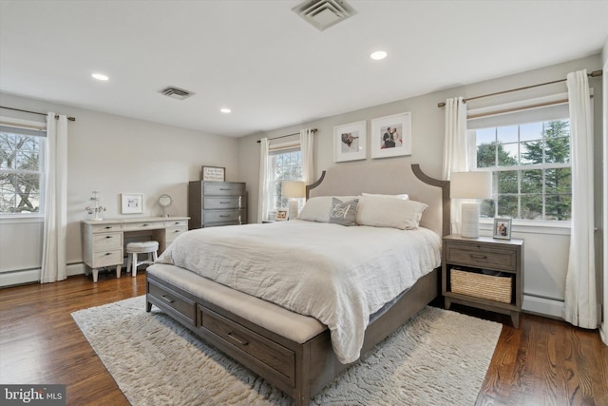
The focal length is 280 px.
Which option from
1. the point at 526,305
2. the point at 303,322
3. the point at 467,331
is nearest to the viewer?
the point at 303,322

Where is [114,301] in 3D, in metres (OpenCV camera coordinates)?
(-2.03, 1.06, 3.04)

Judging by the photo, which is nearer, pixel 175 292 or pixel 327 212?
pixel 175 292

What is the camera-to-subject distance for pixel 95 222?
148 inches

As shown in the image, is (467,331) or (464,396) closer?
(464,396)

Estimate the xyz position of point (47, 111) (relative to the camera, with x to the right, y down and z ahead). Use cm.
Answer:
(-344, -122, 379)

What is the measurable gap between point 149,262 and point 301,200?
2.46 metres

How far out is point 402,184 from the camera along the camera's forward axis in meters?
3.49

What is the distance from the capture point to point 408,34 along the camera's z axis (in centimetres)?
219

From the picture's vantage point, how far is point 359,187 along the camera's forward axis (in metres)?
3.85

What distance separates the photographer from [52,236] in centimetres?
373

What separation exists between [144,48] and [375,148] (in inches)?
111

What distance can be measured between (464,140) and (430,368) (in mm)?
2352

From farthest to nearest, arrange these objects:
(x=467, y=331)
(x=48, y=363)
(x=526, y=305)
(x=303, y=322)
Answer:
(x=526, y=305), (x=467, y=331), (x=48, y=363), (x=303, y=322)

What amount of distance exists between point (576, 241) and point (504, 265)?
0.62 metres

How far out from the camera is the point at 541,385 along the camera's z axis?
1.68m

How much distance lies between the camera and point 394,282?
2020 millimetres

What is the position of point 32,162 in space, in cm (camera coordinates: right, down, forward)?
(-365, -55, 381)

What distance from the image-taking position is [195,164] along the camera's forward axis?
538 centimetres

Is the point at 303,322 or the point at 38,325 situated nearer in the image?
the point at 303,322

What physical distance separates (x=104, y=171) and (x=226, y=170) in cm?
213

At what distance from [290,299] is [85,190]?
401 centimetres

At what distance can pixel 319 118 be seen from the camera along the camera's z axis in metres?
4.53
